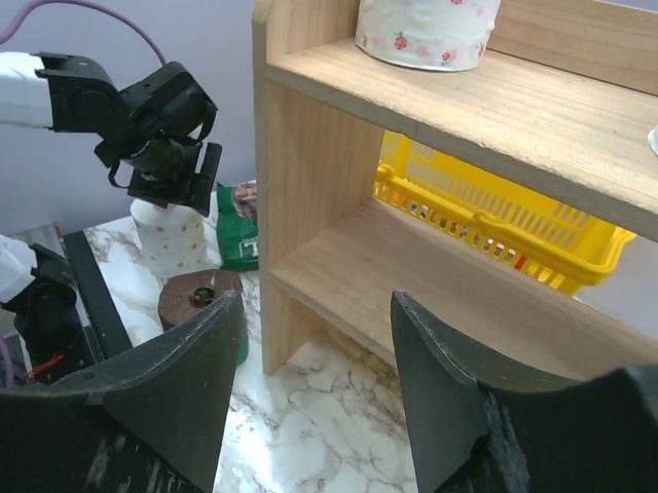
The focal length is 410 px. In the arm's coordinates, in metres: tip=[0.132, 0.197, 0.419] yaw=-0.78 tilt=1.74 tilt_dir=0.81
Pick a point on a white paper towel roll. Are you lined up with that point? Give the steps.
White paper towel roll: at (430, 35)
Where the gripper would land if it went straight down: below the image
Error right in the image ~ 0.072 m
Error up in the image ~ 0.215 m
Image right, in the arm's axes = (cos(yaw), sin(yaw)) = (cos(-0.78), sin(-0.78)) = (0.711, -0.703)
Image up, in the arm's axes = (-sin(yaw), cos(yaw)) = (0.703, 0.711)
Move = error right * image right + error up * image up = 0.072 * (0.711, -0.703) + 0.215 * (0.703, 0.711) = (0.202, 0.102) m
Target = tip + move = (0.132, 0.197) + (0.202, 0.102) = (0.334, 0.299) m
Distance to move = sqrt(0.202**2 + 0.102**2) = 0.226 m
Lined up (within 0.02 m)? 0.226 >= 0.02, so no
